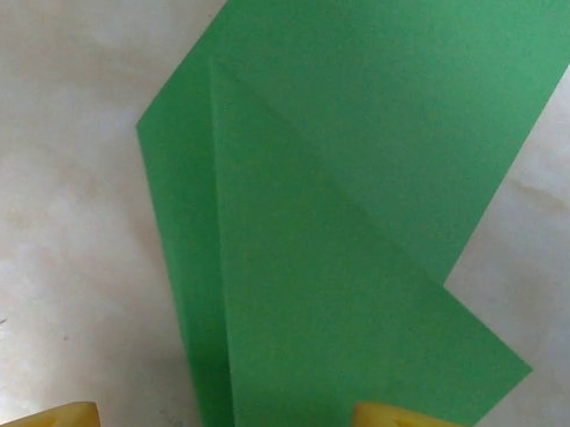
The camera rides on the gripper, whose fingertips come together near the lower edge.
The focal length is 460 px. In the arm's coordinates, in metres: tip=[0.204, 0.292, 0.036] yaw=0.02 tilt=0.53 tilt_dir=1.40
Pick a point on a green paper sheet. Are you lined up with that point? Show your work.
Green paper sheet: at (332, 65)
Where the gripper would land: (214, 394)
Error right in the picture ≈ 0.034 m
Error up in the picture ≈ 0.091 m
Picture right, in the arm's axes = (cos(yaw), sin(yaw)) = (cos(0.02), sin(0.02)) = (1.000, 0.020)
Picture up, in the arm's axes = (-sin(yaw), cos(yaw)) = (-0.020, 1.000)
Move = error right × picture right + error up × picture up = 0.034 × (1.000, 0.020) + 0.091 × (-0.020, 1.000) = (0.032, 0.092) m
New position = tip + move = (0.204, 0.292) + (0.032, 0.092) = (0.236, 0.384) m
Distance to move = √(0.032² + 0.092²) = 0.097 m
Lined up (within 0.02 m)? 0.097 ≥ 0.02, so no
